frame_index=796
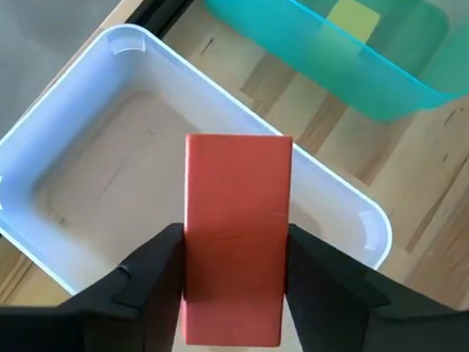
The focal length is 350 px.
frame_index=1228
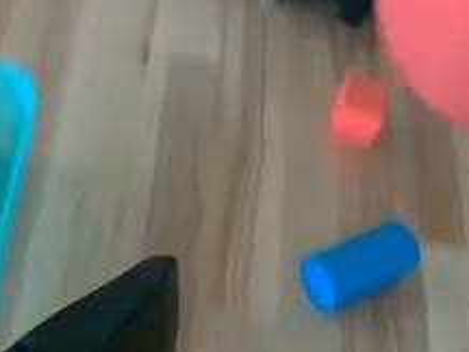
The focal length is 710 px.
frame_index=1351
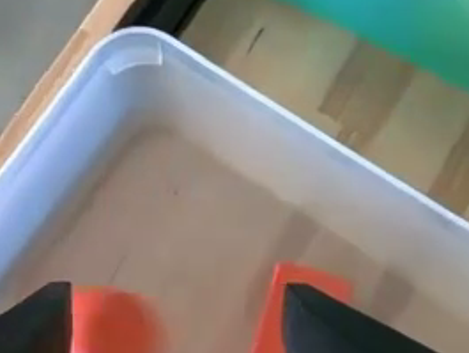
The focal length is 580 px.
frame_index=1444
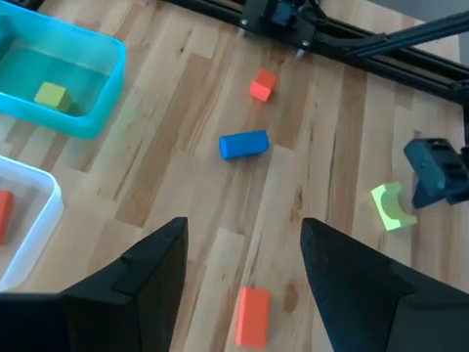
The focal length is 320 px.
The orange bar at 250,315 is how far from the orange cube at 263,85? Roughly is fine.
309 mm
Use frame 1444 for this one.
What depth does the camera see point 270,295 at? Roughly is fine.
378 mm
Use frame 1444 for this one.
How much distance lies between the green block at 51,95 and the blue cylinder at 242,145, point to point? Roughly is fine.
250 mm
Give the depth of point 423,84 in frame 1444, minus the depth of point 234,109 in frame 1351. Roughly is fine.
354 mm
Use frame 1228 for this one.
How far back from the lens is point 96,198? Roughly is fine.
394 mm
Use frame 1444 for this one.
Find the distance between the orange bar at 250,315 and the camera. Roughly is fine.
352 mm
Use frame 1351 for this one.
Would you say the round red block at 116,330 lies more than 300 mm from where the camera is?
no
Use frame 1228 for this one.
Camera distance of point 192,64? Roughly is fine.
456 mm
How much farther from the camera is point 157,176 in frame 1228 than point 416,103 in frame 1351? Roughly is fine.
155 mm
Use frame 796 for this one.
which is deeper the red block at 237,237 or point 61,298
point 61,298
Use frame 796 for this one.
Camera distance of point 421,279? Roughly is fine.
236 mm
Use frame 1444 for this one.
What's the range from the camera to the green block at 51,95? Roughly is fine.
385 mm
